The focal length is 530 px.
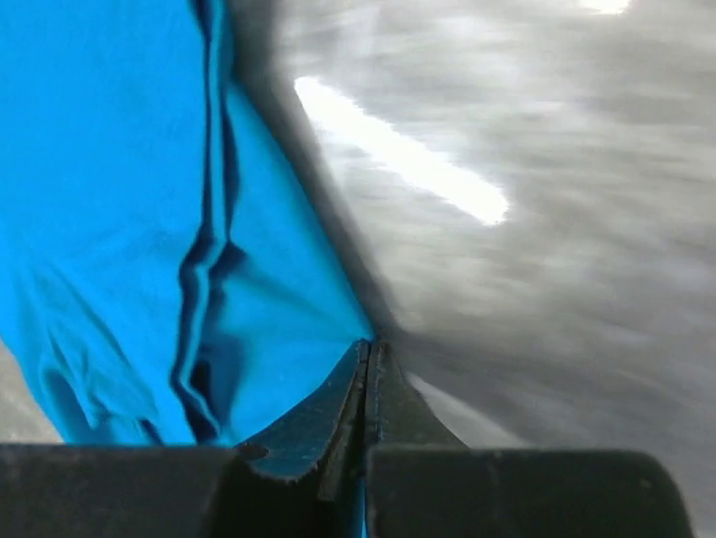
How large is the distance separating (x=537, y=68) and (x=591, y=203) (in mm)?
29

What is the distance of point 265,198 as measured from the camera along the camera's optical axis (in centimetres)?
14.6

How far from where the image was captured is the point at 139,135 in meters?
0.167

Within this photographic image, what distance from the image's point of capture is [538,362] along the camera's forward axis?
127mm

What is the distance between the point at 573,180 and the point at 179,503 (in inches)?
3.90

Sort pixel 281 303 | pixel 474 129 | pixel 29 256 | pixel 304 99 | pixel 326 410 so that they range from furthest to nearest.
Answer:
pixel 29 256
pixel 281 303
pixel 304 99
pixel 474 129
pixel 326 410

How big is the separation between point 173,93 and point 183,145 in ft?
0.046

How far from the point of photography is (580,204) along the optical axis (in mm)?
108

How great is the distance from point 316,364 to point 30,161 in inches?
5.50

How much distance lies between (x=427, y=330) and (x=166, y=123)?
0.312 ft

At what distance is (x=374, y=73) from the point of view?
12.4 centimetres

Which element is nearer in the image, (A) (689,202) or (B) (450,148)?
(A) (689,202)

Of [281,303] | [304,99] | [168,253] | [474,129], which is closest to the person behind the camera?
[474,129]

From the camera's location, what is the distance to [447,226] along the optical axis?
128 millimetres

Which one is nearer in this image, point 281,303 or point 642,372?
point 642,372

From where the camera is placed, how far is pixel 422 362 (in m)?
0.148

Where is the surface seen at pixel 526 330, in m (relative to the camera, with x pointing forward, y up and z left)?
(0.126, -0.015, -0.041)

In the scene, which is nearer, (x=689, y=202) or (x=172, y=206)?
(x=689, y=202)

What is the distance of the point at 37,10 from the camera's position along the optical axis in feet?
0.574

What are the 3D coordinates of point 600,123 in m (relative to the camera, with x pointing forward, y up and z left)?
(0.101, 0.028, -0.047)

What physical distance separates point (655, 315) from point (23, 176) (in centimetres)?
22.6

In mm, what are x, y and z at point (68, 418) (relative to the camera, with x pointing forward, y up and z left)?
(278, -77, 149)

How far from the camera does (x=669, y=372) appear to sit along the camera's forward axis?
110 mm
